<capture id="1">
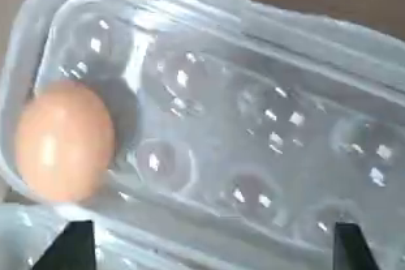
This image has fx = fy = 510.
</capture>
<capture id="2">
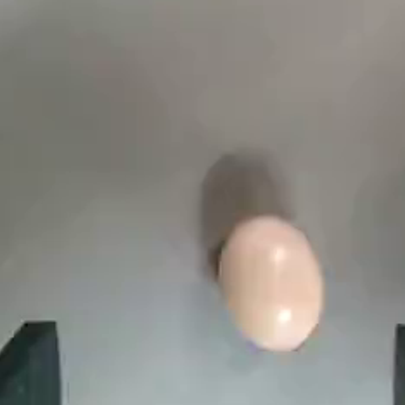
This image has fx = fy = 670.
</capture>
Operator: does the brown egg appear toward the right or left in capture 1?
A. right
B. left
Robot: B.
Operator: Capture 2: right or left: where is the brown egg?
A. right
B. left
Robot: A.
